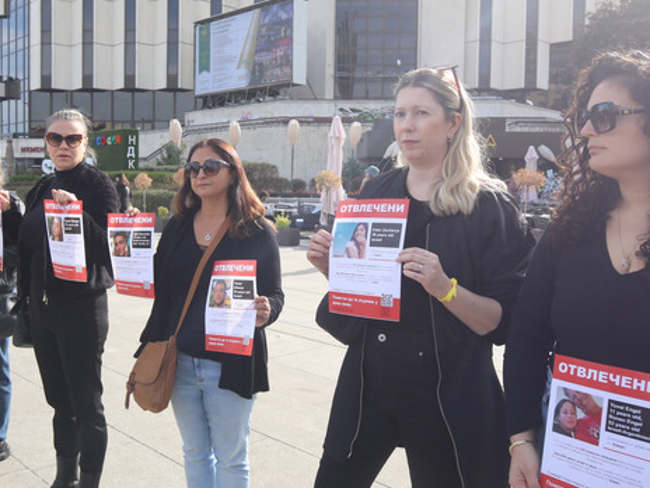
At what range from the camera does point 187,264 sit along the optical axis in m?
2.93

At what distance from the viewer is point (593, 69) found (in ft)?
6.52

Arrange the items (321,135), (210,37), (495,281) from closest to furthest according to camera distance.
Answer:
(495,281)
(321,135)
(210,37)

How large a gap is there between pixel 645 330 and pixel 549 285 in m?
0.28

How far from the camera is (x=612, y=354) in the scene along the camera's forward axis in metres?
1.81

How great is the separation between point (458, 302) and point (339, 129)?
51.1 feet

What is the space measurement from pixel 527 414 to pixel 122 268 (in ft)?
6.11

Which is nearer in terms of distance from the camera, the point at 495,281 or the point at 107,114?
the point at 495,281

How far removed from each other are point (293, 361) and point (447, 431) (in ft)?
14.1

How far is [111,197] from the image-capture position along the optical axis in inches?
131

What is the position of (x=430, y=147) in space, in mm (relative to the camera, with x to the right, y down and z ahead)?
(336, -315, 2347)

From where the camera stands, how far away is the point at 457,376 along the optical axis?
222 cm

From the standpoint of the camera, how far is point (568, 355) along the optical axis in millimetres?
1893

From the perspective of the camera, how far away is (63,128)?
127 inches

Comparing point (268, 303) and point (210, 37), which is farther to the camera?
point (210, 37)

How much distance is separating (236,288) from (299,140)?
34254 millimetres

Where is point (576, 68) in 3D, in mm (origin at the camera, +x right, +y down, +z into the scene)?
(13125, -9398, 39354)

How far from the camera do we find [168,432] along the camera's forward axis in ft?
14.7

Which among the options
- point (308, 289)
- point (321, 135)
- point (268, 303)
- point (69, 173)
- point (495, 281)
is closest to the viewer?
point (495, 281)

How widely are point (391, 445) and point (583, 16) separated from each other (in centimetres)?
5329

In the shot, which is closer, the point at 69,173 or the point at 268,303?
the point at 268,303

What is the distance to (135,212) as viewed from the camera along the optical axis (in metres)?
3.30

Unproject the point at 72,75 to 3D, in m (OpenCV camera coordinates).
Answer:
(-19.04, -12.78, 50.04)
